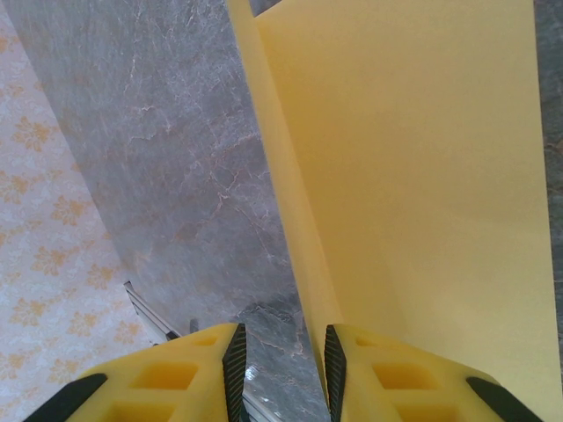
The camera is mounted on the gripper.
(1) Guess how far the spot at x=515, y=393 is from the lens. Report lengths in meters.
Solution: Somewhere near 0.125 m.
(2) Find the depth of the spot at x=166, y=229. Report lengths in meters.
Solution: Around 0.348 m.
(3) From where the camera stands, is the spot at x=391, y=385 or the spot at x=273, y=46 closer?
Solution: The spot at x=391, y=385 is closer to the camera.
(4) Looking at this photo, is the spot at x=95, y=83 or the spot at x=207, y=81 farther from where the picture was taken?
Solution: It would be the spot at x=95, y=83.
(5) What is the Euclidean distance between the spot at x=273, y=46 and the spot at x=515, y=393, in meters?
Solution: ~0.163 m
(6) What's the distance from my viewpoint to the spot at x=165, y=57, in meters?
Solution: That's 0.210 m.
